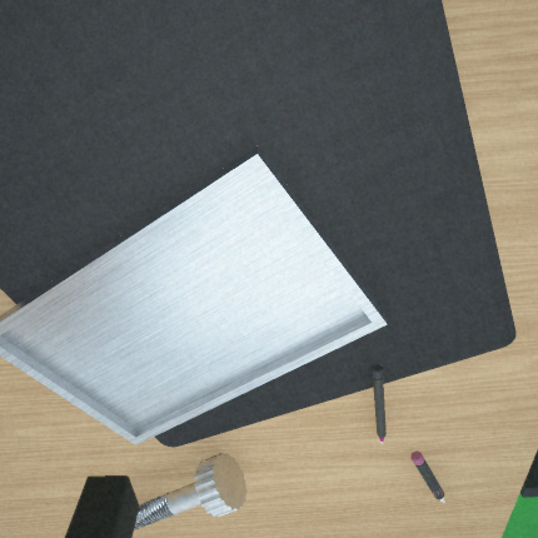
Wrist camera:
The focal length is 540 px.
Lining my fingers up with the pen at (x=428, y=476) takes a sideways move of 10.9 cm to the right.
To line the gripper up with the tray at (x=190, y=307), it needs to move 7.8 cm to the left.
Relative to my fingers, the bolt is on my left.
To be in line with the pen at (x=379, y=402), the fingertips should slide 5.5 cm to the right.
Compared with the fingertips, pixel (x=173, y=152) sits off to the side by 7.3 cm to the left.
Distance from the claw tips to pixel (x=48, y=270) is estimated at 27.9 cm.
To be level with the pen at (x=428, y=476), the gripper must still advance 20.8 cm.
